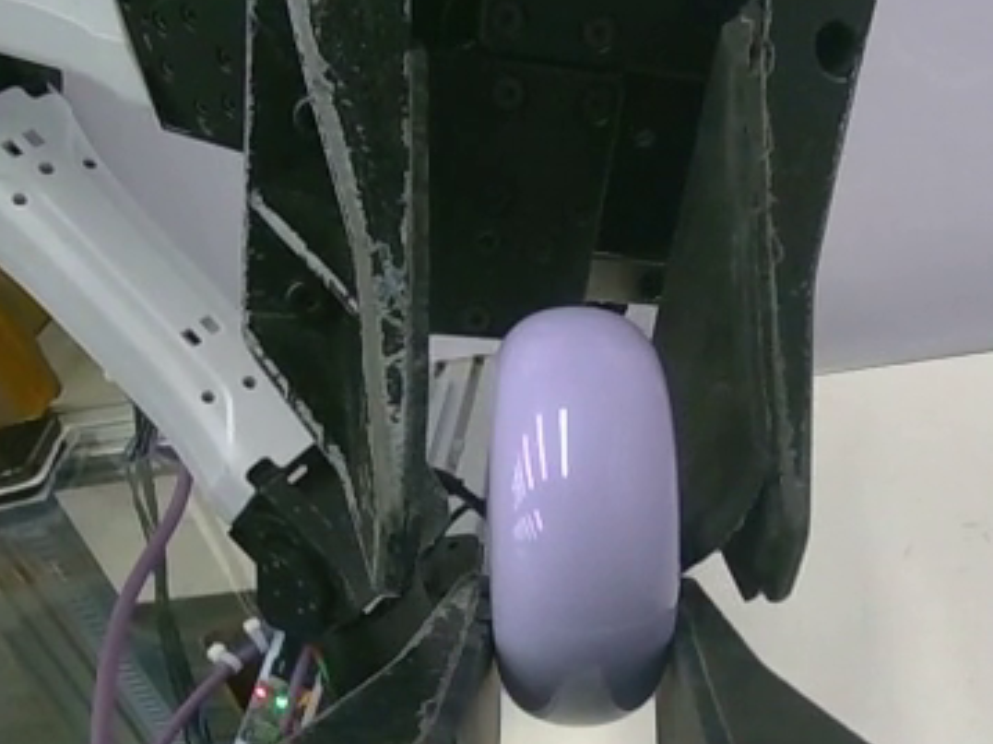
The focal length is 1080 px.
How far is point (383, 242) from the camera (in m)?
0.134
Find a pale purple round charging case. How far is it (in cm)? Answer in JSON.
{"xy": [579, 493], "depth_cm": 10.9}
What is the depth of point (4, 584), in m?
0.811
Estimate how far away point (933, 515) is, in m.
0.566
